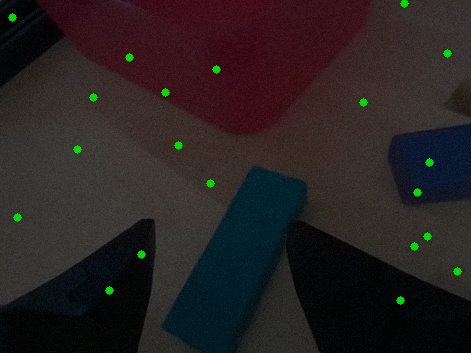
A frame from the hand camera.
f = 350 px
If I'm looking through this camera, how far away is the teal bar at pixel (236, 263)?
0.126 m
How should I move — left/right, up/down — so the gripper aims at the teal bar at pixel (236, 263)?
right 0.005 m / down 0.016 m
